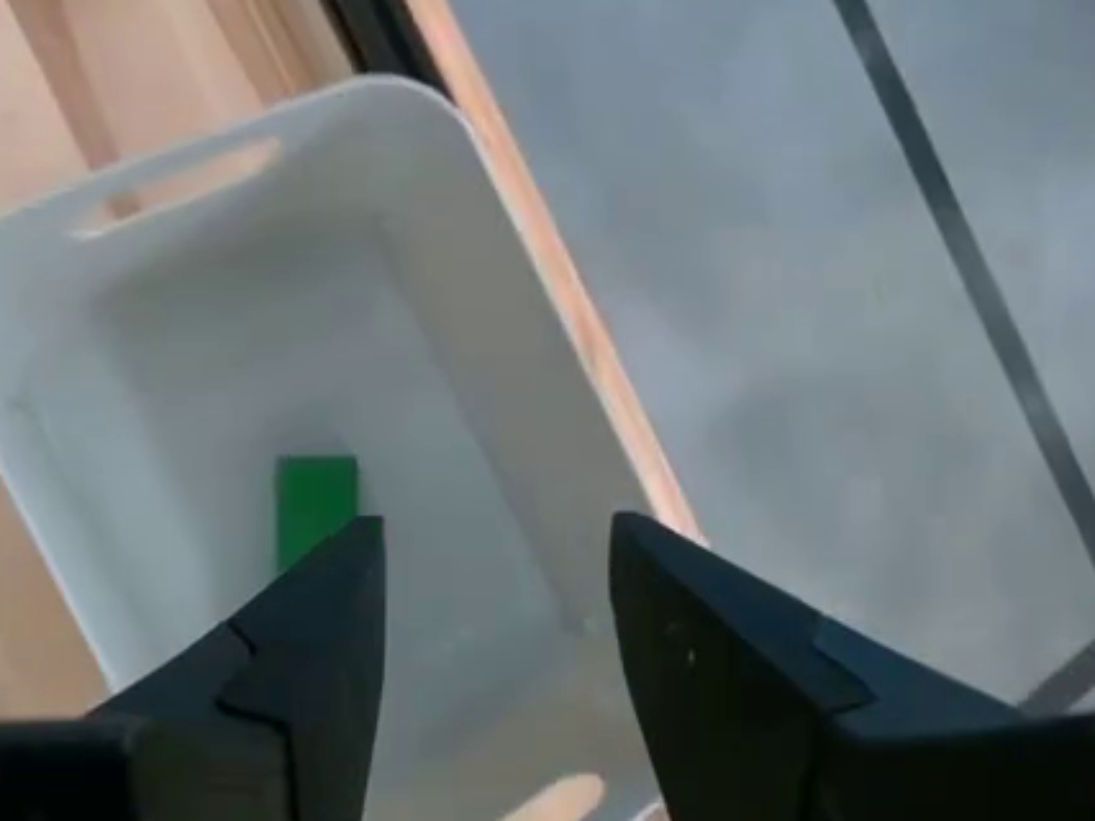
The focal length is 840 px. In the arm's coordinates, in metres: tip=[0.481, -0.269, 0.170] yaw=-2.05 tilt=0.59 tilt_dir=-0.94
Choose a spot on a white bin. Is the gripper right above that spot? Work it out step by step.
White bin: at (439, 175)
Spot straight below the gripper: (313, 543)
Gap right in the image ≈ 0.021 m
Gap up in the image ≈ 0.099 m
Image right, in the arm's axes = (cos(yaw), sin(yaw)) = (cos(-2.05), sin(-2.05)) = (-0.461, -0.887)
Image up, in the arm's axes = (-sin(yaw), cos(yaw)) = (0.887, -0.461)
Move = gap right × image right + gap up × image up = 0.021 × (-0.461, -0.887) + 0.099 × (0.887, -0.461) = (0.078, -0.064) m
Goal = tip + move = (0.481, -0.269) + (0.078, -0.064) = (0.559, -0.333) m
Length of the move = √(0.078² + (-0.064)²) = 0.101 m
Lined up (within 0.02 m)? 0.101 ≥ 0.02, so no
